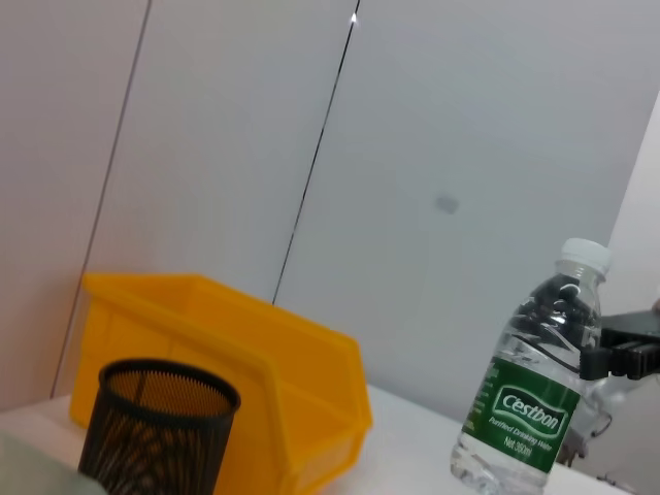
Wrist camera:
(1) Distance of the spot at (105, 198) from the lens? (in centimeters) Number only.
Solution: 51.9
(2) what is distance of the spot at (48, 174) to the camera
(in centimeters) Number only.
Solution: 45.7
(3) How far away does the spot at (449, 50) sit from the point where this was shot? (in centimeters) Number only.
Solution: 82.7
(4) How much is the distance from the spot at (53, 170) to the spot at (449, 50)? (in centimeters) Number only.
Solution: 55.4
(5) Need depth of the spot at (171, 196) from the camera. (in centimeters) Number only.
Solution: 60.2
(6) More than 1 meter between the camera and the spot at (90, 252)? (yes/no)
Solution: no
